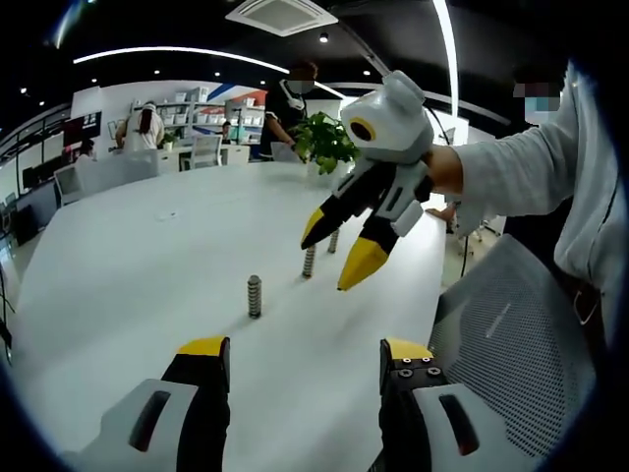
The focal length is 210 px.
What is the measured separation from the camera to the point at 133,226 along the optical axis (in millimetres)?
369

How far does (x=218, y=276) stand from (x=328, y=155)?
683 millimetres

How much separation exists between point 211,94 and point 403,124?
5.95m

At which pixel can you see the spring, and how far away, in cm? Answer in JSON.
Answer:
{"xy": [254, 296], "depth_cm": 22.1}

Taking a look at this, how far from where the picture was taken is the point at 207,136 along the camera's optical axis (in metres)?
2.39

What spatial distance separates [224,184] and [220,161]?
2.48 m

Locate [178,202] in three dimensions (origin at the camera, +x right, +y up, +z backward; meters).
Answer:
(-0.408, 0.133, -0.539)

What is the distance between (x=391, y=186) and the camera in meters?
0.18

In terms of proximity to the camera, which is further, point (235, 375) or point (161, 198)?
point (161, 198)

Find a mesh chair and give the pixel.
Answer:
(501, 343)

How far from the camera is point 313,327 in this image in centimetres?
23.4

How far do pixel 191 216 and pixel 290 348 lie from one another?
0.41 metres

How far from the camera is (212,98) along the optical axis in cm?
397.3

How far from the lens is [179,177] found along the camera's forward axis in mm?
832

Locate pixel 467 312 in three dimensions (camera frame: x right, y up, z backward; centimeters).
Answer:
(23.2, -9.9, -23.2)

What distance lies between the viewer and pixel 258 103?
15.196 feet

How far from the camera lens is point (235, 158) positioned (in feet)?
9.46

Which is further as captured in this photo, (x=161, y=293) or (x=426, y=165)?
(x=161, y=293)

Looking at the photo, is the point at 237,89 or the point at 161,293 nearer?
the point at 161,293
